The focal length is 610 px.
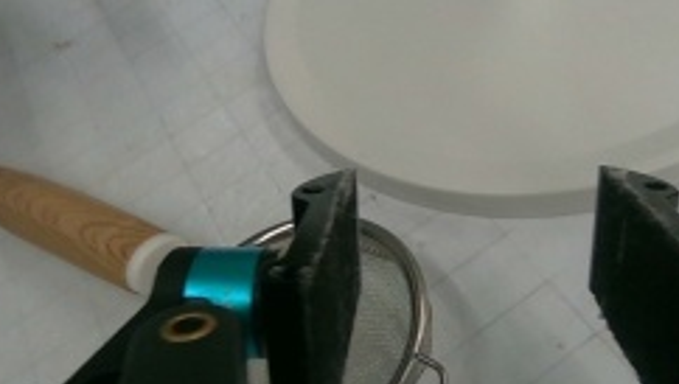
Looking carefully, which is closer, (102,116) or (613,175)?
(613,175)

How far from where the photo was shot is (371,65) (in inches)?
8.45

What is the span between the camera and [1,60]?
1.033 feet

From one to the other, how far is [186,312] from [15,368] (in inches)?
6.37

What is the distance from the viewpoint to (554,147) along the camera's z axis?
0.170m

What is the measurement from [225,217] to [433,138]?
7.5 cm

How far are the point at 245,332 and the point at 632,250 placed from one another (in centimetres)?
5.6

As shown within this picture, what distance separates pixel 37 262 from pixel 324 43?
0.421 ft

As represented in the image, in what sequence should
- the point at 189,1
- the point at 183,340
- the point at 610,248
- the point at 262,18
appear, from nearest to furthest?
the point at 183,340 → the point at 610,248 → the point at 262,18 → the point at 189,1

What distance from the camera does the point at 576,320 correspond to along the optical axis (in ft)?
0.495

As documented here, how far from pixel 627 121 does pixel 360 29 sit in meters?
0.105

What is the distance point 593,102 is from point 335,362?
0.417ft

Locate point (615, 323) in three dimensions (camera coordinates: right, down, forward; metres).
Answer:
(0.044, 0.021, 0.093)

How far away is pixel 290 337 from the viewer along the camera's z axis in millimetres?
75

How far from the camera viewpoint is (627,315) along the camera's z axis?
0.088m

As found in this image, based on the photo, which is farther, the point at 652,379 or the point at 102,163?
the point at 102,163

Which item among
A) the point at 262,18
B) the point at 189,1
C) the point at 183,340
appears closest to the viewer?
the point at 183,340

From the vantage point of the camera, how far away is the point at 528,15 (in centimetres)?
20.3

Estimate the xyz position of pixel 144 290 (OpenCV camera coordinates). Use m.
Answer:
(-0.057, 0.029, 0.188)

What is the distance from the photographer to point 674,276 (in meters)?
0.074

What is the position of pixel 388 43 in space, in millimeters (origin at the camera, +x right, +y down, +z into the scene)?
(18, -53, 219)

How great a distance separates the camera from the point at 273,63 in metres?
0.232
